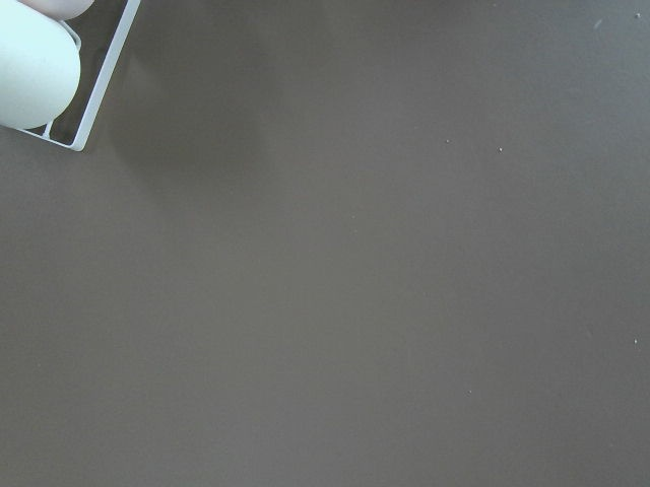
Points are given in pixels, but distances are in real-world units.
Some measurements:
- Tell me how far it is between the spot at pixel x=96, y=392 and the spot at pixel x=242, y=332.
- 0.125 m or so.
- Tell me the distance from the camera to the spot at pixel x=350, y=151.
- Approximately 0.371 m.
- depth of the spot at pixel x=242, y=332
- Close to 0.370 m.
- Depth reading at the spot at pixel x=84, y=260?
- It's 0.376 m away.
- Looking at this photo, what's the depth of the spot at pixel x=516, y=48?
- I'd say 0.370 m.
